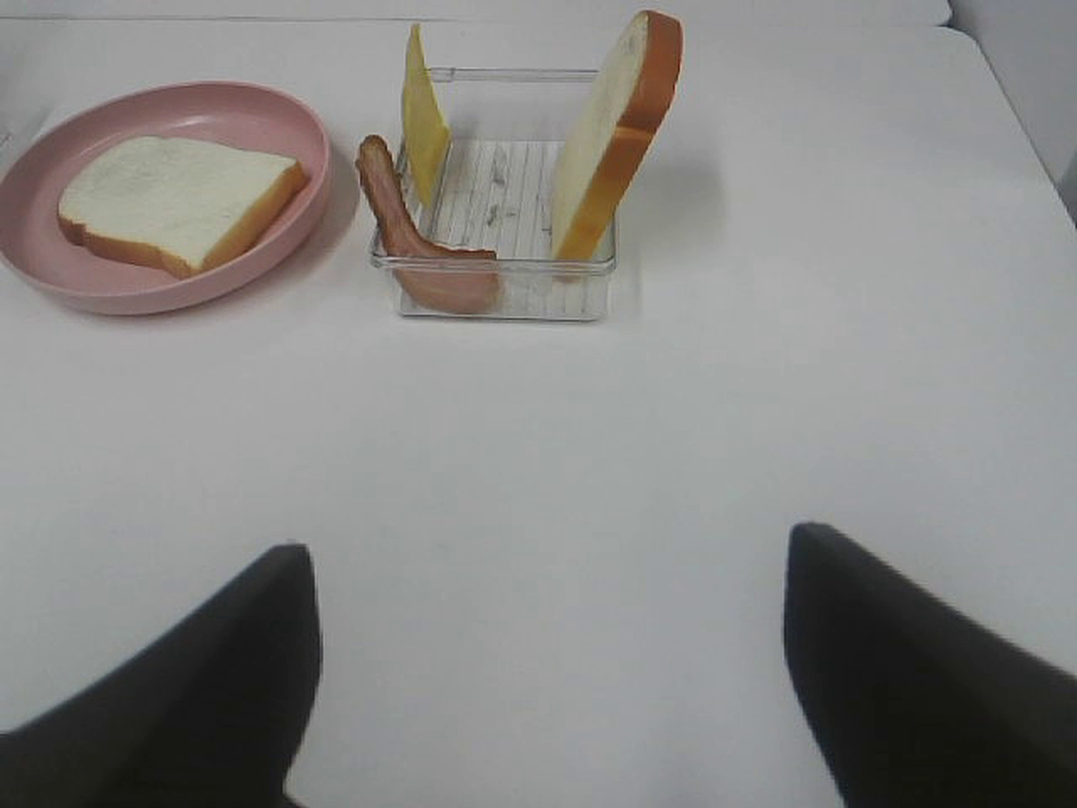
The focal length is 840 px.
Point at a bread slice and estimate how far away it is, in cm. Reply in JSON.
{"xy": [177, 206], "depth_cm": 51.2}
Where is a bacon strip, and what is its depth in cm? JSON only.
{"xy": [458, 293], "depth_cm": 46.6}
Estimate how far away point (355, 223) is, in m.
0.538
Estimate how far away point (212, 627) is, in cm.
9.2
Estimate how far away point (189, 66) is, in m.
0.659
